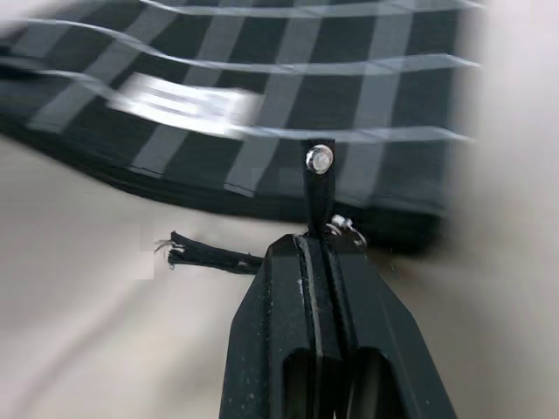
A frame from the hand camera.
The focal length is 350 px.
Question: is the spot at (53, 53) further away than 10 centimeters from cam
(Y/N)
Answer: Y

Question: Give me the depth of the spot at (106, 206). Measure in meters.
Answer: 0.141 meters

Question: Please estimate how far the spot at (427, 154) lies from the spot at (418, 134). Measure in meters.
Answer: 0.010 meters

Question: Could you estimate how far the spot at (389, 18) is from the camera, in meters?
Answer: 0.161 meters

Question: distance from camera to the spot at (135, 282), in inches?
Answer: 4.7 inches

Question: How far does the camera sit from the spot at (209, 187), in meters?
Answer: 0.131 meters

